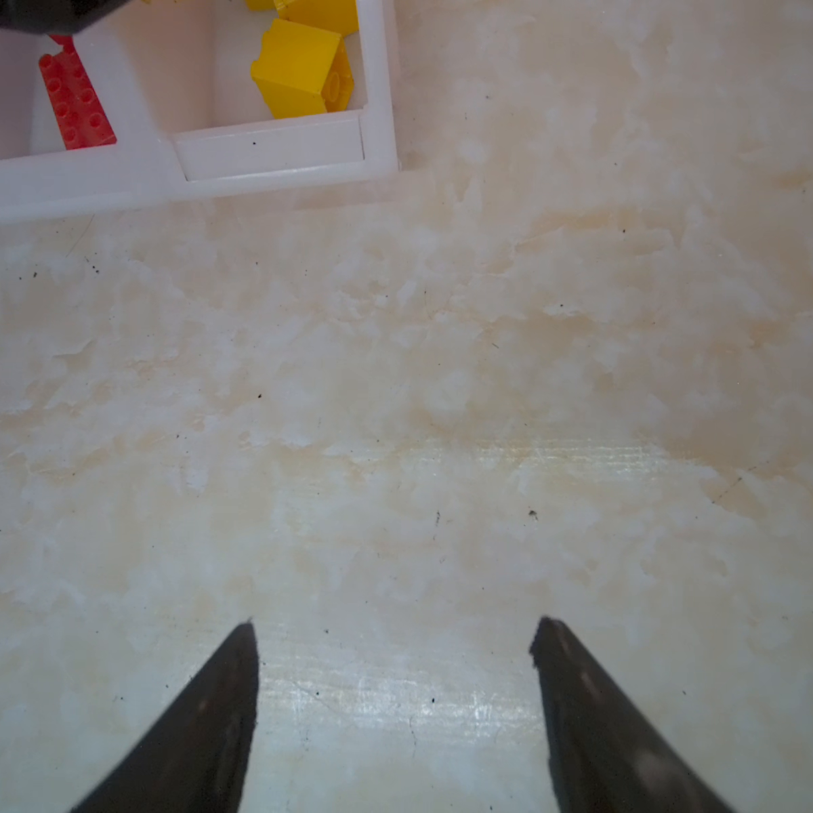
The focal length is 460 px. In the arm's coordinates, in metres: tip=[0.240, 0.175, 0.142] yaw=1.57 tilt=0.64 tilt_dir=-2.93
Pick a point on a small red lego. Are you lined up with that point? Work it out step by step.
Small red lego: pixel (80, 116)
Where the gripper would land if it went straight down: (432, 542)
Error right in the image ~ -0.190 m
Error up in the image ~ 0.217 m
Image right, in the arm's axes = (cos(yaw), sin(yaw)) = (cos(1.57), sin(1.57)) = (0.001, 1.000)
Image up, in the arm's axes = (-sin(yaw), cos(yaw)) = (-1.000, 0.001)
Move = error right * image right + error up * image up = -0.190 * (0.001, 1.000) + 0.217 * (-1.000, 0.001) = (-0.217, -0.190) m
Goal = tip + move = (0.240, 0.175) + (-0.217, -0.190) = (0.023, -0.015) m
Length of the move = sqrt((-0.217)**2 + (-0.190)**2) = 0.288 m
Lined up (within 0.02 m)? 0.288 >= 0.02, so no
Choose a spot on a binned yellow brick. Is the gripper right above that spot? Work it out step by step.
Binned yellow brick: pixel (302, 74)
Where the gripper would land if it went straight down: (432, 542)
Error right in the image ~ -0.057 m
Error up in the image ~ 0.214 m
Image right, in the arm's axes = (cos(yaw), sin(yaw)) = (cos(1.57), sin(1.57)) = (0.001, 1.000)
Image up, in the arm's axes = (-sin(yaw), cos(yaw)) = (-1.000, 0.001)
Move = error right * image right + error up * image up = -0.057 * (0.001, 1.000) + 0.214 * (-1.000, 0.001) = (-0.214, -0.057) m
Goal = tip + move = (0.240, 0.175) + (-0.214, -0.057) = (0.026, 0.118) m
Length of the move = sqrt((-0.214)**2 + (-0.057)**2) = 0.221 m
Lined up (within 0.02 m)? 0.221 >= 0.02, so no
